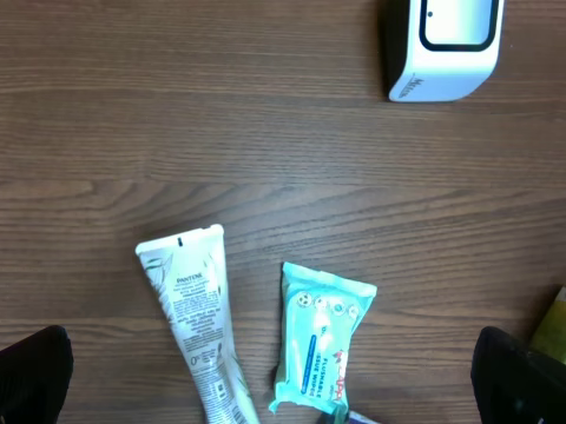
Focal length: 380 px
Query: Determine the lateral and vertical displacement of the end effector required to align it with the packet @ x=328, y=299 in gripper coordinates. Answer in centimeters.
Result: 5.1cm right, 12.8cm down.
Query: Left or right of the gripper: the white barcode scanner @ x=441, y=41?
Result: Right.
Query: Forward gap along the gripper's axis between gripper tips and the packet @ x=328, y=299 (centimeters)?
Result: 17.8cm.
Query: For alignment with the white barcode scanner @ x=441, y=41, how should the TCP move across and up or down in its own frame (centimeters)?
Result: 15.5cm right, 6.1cm up.
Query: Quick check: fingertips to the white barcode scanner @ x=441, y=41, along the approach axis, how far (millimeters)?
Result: 298mm.
